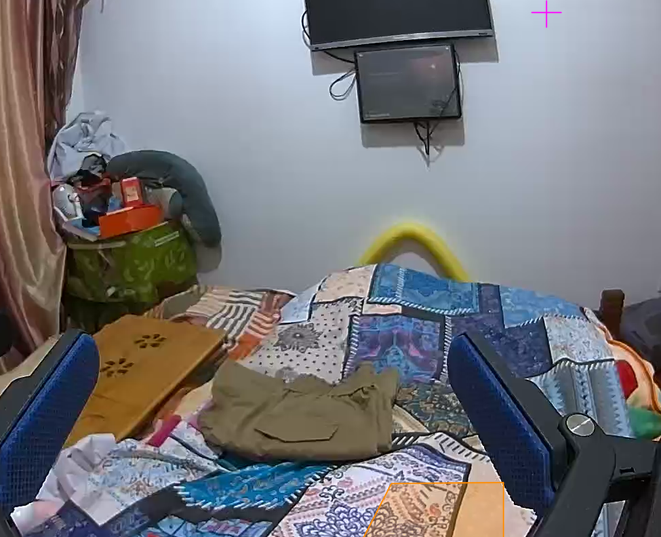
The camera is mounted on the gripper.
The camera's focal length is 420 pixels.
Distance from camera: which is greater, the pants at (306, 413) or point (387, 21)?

Point (387, 21).

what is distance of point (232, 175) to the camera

Around 181 cm.

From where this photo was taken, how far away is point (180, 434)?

Around 58 cm.

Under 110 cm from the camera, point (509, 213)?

Nope.

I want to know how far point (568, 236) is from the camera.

Around 154 cm.

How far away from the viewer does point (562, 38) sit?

Around 129 cm.

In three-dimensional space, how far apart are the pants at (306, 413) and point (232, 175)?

Around 143 cm.

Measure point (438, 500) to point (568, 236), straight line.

Around 148 cm.

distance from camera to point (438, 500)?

Around 41 cm.

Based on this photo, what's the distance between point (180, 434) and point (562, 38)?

Around 177 cm.

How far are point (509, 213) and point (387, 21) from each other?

Around 89 cm.

